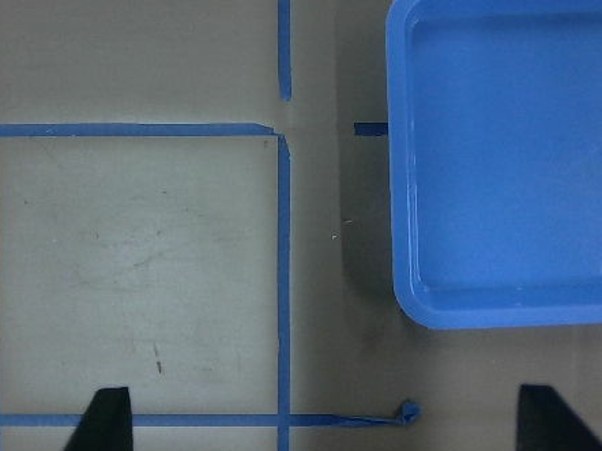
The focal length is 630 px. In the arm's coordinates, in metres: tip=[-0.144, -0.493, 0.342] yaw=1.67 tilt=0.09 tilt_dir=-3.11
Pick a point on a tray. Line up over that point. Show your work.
Tray: at (549, 94)
Where the gripper would land: (295, 228)
Error right in the image ≈ 0.205 m
Error up in the image ≈ 0.103 m
Image right, in the arm's axes = (cos(yaw), sin(yaw)) = (cos(1.67), sin(1.67)) = (-0.099, 0.995)
Image up, in the arm's axes = (-sin(yaw), cos(yaw)) = (-0.995, -0.099)
Move = error right × image right + error up × image up = 0.205 × (-0.099, 0.995) + 0.103 × (-0.995, -0.099) = (-0.123, 0.194) m
Goal = tip + move = (-0.144, -0.493) + (-0.123, 0.194) = (-0.267, -0.299) m
Distance to move = √((-0.123)² + 0.194²) = 0.230 m
Already lined up (within 0.02 m)? 0.230 ≥ 0.02, so no
